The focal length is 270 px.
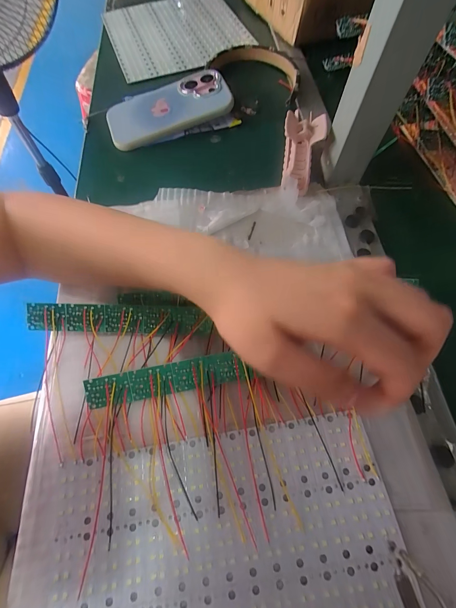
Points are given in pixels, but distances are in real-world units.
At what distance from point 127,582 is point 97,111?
1.688 feet

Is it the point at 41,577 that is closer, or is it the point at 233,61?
the point at 41,577

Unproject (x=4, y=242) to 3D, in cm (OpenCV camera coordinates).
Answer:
(-19.8, -5.4, 24.2)

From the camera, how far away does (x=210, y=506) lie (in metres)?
0.202

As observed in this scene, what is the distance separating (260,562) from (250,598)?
19 millimetres

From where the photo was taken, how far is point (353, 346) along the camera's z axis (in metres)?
0.133

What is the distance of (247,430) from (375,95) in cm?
31.1

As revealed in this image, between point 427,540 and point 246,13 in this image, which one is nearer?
point 427,540

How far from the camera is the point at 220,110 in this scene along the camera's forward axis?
35.7cm

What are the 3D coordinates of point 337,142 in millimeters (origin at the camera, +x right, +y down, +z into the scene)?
(117, -172, 292)

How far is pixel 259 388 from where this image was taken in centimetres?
23.0

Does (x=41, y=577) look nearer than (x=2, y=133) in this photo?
Yes

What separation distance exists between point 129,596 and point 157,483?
6.4cm

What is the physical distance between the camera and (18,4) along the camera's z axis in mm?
444

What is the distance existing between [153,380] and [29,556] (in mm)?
144

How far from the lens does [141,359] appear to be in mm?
247

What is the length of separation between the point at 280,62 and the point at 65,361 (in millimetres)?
515

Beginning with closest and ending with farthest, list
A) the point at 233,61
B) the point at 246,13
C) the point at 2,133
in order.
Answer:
1. the point at 233,61
2. the point at 246,13
3. the point at 2,133

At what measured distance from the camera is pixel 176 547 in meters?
0.192

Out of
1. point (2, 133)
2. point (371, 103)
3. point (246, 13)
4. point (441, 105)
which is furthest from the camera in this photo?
point (2, 133)

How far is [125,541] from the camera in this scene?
0.194 m

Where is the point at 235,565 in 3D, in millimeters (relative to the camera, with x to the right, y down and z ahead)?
(5, 178, 187)

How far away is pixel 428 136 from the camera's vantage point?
1.127 ft
